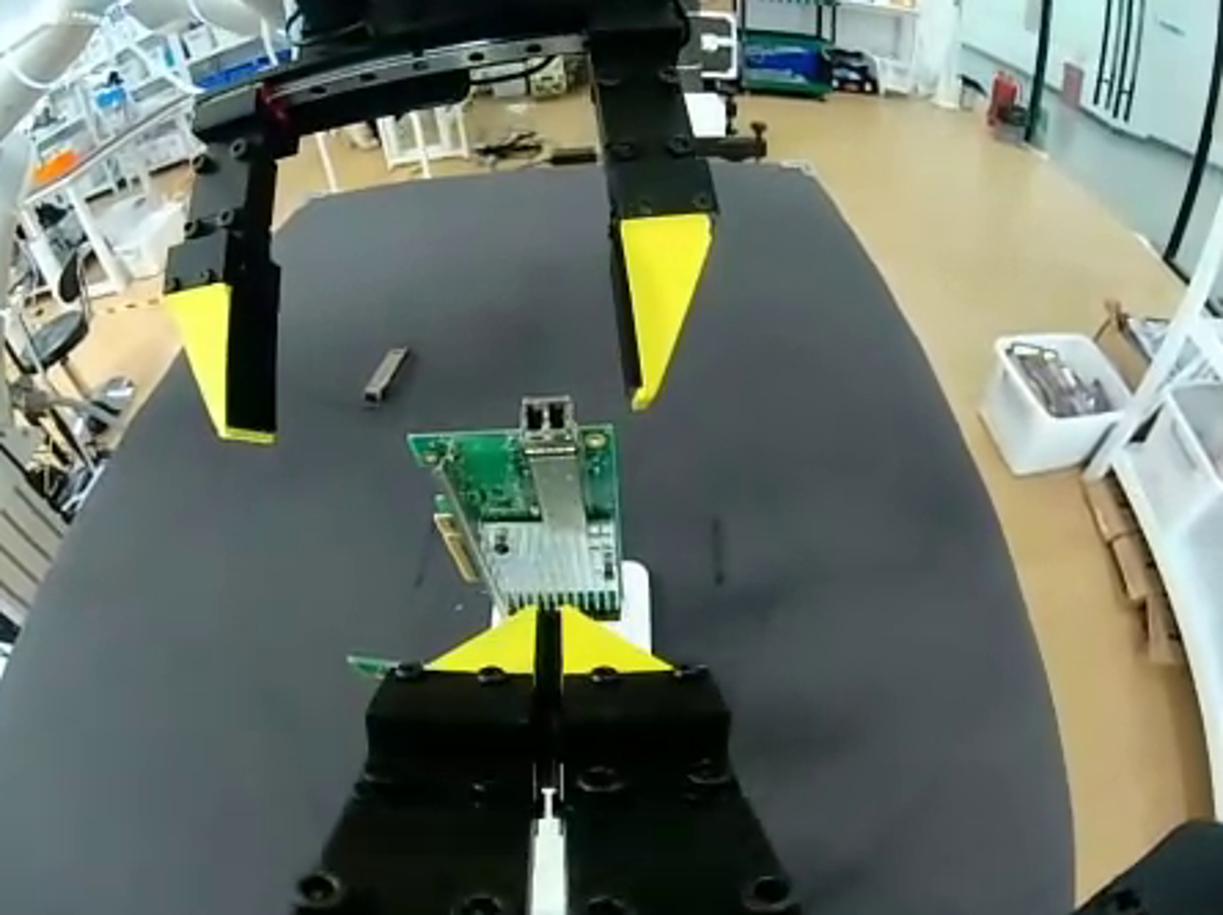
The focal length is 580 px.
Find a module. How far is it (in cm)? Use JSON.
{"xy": [526, 493], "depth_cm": 18.9}
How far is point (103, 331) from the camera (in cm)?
214.9
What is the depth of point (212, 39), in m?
3.243
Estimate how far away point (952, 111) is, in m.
3.118
